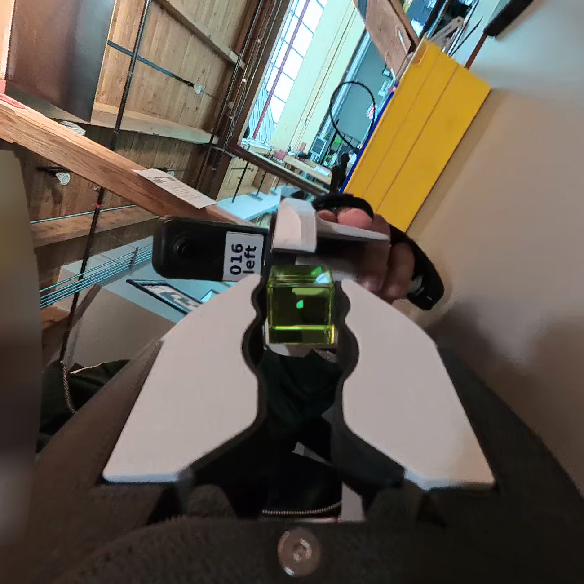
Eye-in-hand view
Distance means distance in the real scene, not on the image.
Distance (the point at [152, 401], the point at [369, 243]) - 176 mm
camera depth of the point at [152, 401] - 78 mm
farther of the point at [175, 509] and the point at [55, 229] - the point at [55, 229]
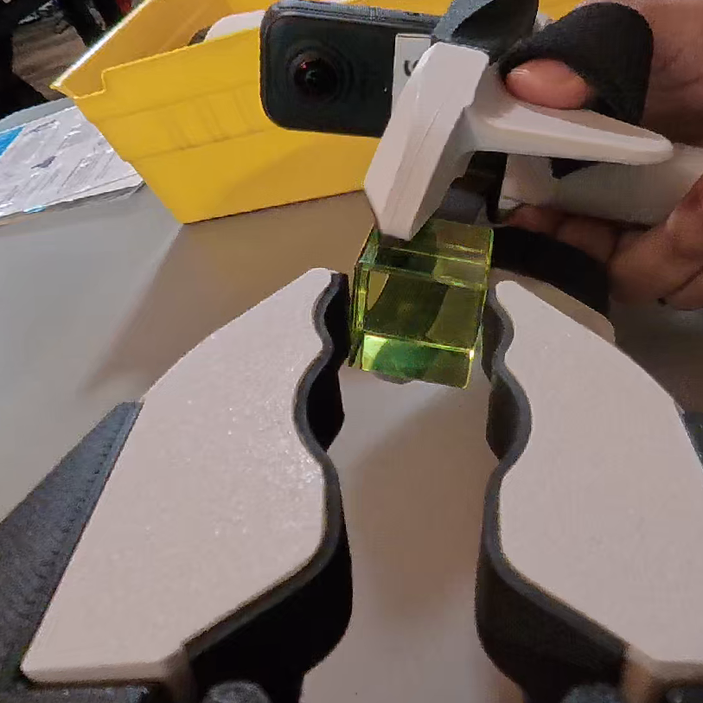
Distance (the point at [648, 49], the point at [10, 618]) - 166 mm
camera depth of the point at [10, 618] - 72 mm
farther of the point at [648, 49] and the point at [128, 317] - the point at [128, 317]
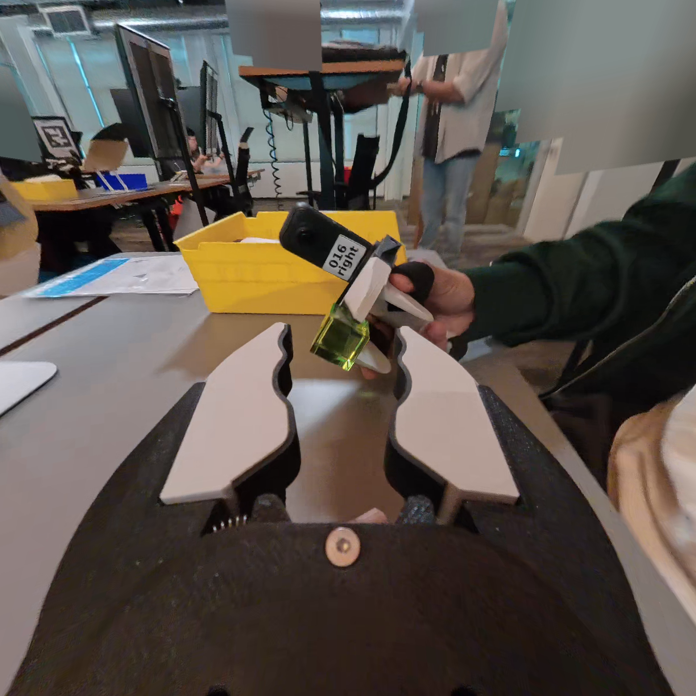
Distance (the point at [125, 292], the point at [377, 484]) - 521 mm
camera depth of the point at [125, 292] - 488 mm
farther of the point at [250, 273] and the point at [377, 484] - the point at [250, 273]
